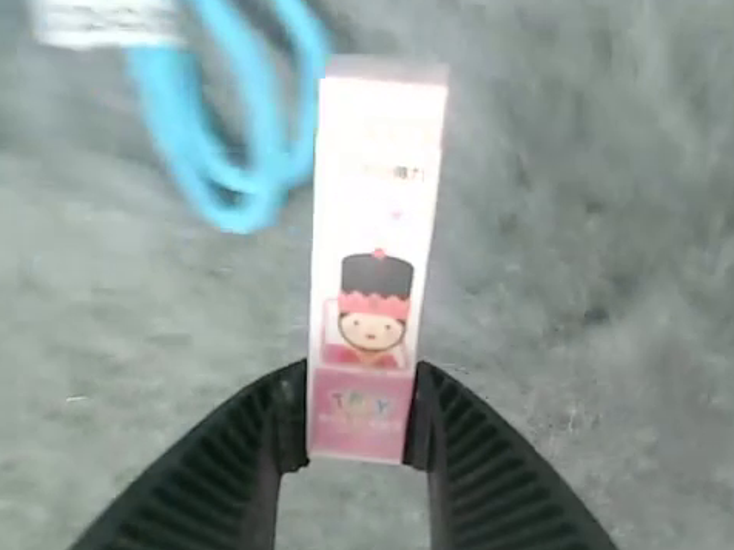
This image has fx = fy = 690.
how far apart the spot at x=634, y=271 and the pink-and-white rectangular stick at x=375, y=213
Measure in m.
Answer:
0.124 metres
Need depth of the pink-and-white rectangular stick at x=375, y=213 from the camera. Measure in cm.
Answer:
11.0 centimetres
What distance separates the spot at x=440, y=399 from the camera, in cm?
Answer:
12.3 centimetres
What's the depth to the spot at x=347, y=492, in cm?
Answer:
22.0 centimetres
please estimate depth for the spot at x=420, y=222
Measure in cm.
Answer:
11.0 centimetres
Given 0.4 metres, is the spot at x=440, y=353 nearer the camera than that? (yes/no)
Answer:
yes
